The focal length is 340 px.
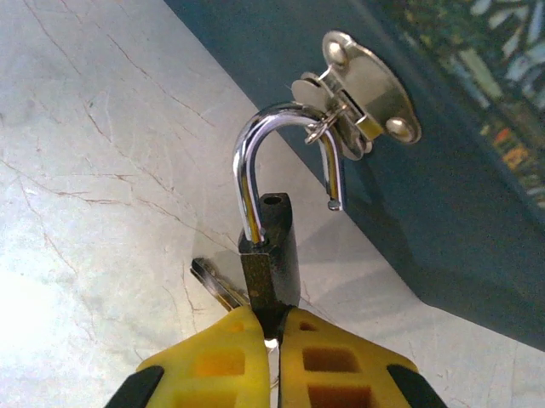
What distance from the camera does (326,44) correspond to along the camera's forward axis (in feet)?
0.18

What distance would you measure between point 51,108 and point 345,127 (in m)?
0.09

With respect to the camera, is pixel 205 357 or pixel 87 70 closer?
pixel 205 357

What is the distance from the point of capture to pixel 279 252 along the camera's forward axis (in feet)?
0.25

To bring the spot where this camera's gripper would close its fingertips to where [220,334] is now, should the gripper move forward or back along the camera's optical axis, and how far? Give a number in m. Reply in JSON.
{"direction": "back", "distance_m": 0.017}

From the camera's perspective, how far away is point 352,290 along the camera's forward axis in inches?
4.76

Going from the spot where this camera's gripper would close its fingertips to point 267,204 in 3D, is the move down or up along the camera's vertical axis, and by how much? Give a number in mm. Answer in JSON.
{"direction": "up", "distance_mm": 35}

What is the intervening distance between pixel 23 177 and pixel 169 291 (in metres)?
0.06

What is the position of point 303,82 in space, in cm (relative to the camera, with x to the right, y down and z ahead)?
(0.7, -2.5, 6.7)

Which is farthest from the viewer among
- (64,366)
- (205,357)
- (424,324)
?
(424,324)

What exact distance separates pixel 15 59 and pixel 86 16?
0.03m

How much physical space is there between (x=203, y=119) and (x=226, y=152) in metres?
0.01

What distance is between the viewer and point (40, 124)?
0.341ft

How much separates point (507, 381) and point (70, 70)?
0.643 feet

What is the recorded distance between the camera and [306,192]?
0.12 meters

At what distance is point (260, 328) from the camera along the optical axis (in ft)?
0.26

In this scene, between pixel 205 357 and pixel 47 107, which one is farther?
pixel 47 107

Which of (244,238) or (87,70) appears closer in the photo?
(244,238)

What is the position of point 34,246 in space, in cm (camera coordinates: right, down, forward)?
(-7.3, 1.3, 10.3)

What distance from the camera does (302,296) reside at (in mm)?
118

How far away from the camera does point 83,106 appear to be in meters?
0.11

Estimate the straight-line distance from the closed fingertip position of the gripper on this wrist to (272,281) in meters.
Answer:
0.02

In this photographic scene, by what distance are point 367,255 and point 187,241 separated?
6.4 centimetres

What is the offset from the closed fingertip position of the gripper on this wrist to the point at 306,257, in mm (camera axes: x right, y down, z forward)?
(12, -16, 25)

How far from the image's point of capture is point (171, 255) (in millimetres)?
110

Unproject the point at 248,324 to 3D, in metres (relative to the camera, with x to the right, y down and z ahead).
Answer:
(-0.005, 0.029, 0.081)

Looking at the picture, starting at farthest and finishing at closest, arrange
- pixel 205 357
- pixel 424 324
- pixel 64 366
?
pixel 424 324
pixel 64 366
pixel 205 357
